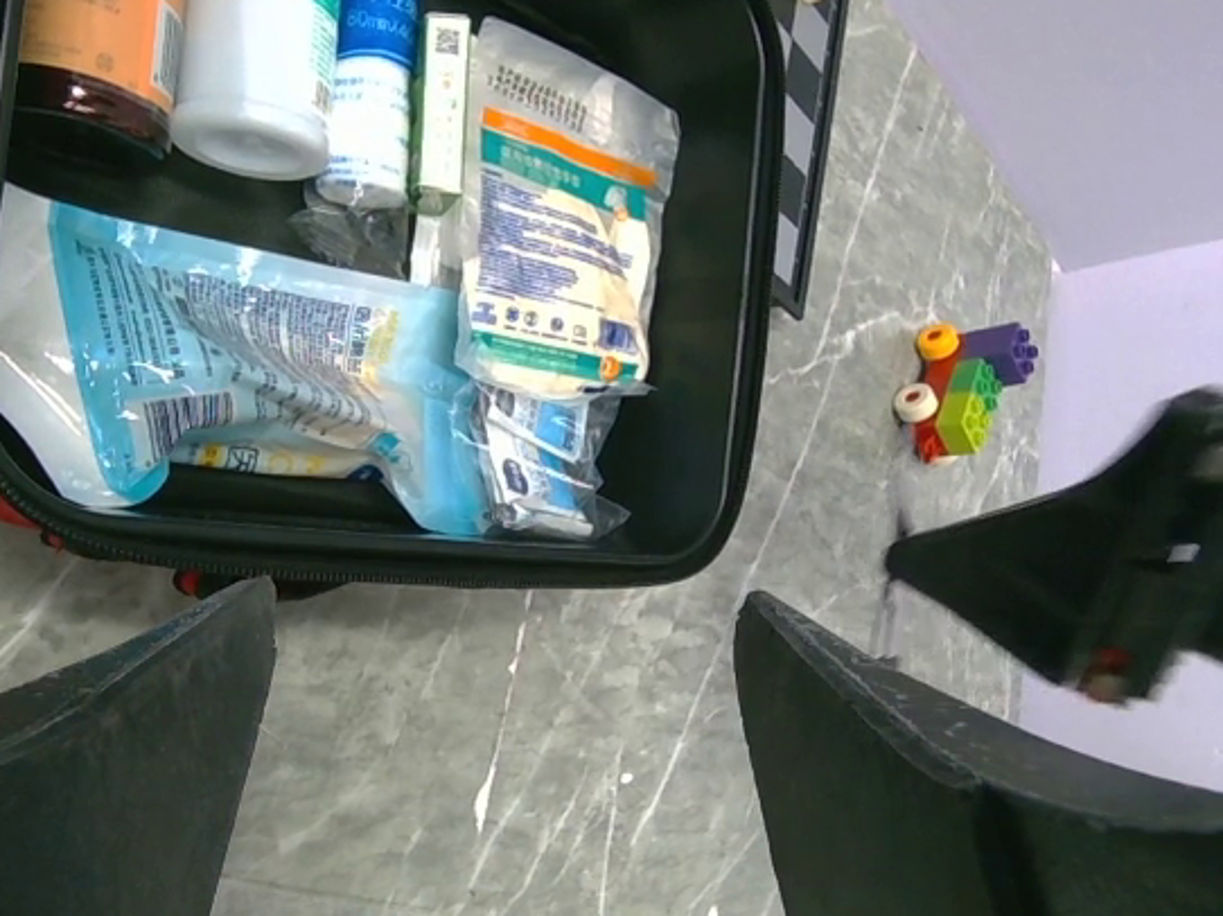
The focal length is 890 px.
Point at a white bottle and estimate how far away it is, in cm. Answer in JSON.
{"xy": [258, 68], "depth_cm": 24.1}
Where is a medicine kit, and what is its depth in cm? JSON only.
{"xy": [163, 377], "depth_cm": 23.7}
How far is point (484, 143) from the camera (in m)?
0.306
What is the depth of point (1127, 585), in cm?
27.4
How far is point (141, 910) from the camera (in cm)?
10.0
